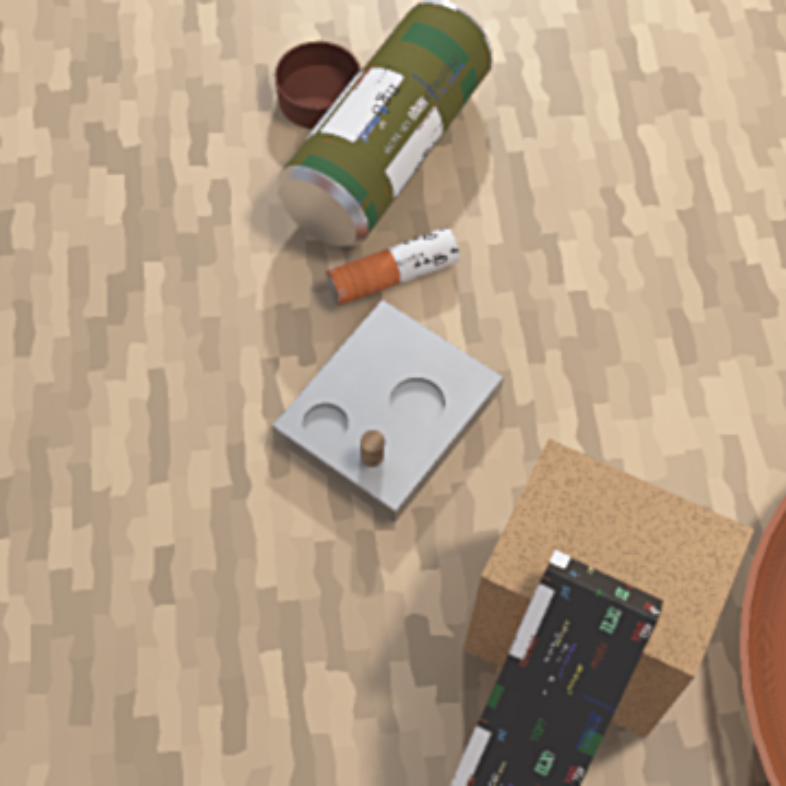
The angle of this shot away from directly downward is 28°.
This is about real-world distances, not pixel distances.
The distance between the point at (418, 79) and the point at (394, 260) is 0.092 m.
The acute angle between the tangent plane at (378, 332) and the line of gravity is 90°.
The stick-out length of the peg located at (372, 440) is 0.017 m.
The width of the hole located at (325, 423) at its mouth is 0.021 m.
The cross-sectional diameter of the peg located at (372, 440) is 0.011 m.
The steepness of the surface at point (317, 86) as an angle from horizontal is 0°.
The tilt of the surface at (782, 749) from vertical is 57°.
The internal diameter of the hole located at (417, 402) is 0.026 m.
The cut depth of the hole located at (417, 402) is 0.003 m.
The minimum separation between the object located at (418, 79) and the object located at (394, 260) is 0.007 m.
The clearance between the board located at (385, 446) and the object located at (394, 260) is 0.008 m.
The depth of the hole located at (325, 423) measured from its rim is 0.004 m.
